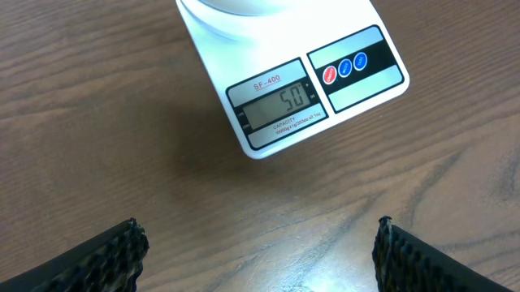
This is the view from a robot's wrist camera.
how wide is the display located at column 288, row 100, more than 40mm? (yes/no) No.
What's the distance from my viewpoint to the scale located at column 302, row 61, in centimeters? ~21.6cm.
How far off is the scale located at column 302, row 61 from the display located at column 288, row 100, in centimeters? ~3.6cm.
